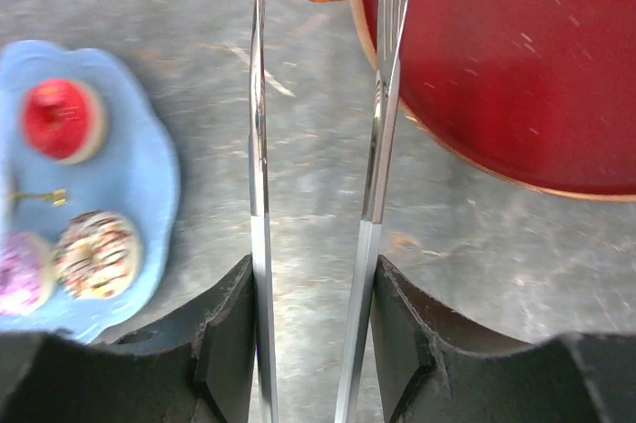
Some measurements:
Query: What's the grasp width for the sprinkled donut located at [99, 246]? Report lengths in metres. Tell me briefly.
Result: Width-wise, the sprinkled donut located at [99, 246] comes in at 0.067 m.
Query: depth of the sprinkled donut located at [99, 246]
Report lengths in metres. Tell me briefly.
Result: The sprinkled donut located at [99, 246] appears at a camera distance of 0.291 m.
